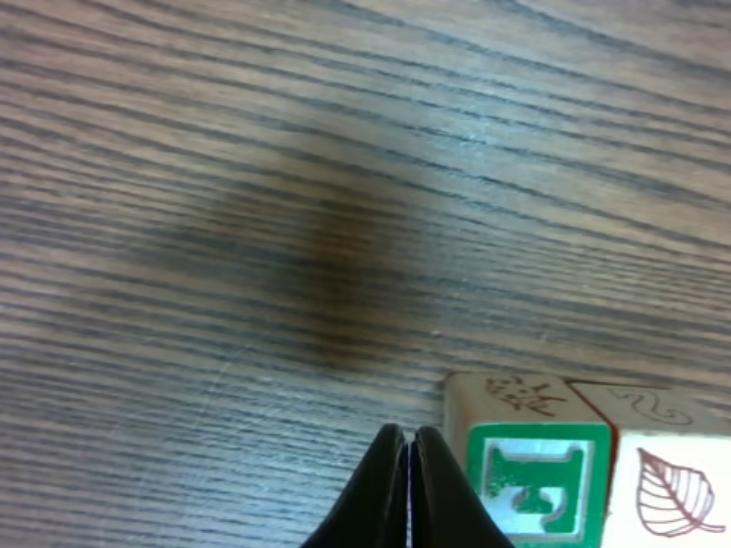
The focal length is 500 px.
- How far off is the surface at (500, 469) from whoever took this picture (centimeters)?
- Somewhere near 9.7cm.
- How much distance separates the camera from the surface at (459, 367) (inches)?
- Somewhere near 4.9in.
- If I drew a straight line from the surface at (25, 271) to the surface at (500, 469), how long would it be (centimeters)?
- I get 11.8cm.
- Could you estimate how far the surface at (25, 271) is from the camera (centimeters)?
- Around 12.4cm.
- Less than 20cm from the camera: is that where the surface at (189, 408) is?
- yep
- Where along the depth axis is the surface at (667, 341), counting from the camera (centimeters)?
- 12.4cm or so.
